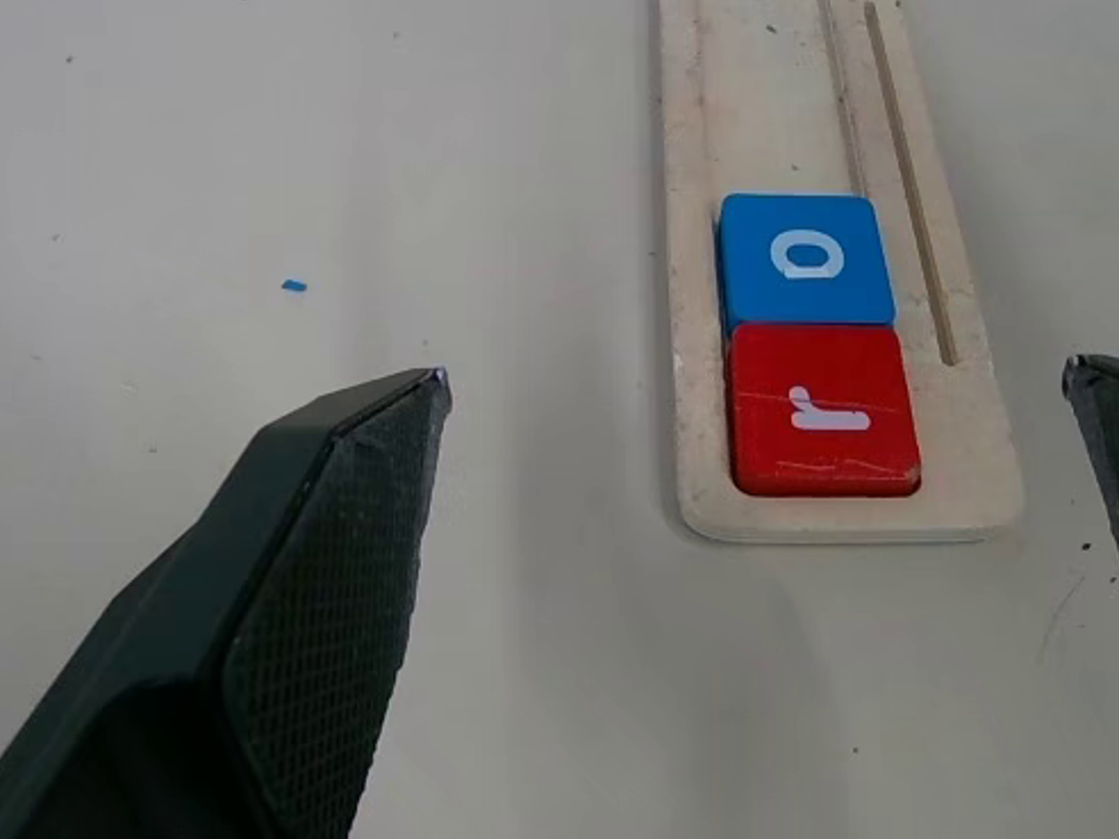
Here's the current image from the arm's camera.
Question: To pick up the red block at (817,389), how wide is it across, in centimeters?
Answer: 3.3

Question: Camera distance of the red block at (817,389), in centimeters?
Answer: 16.4

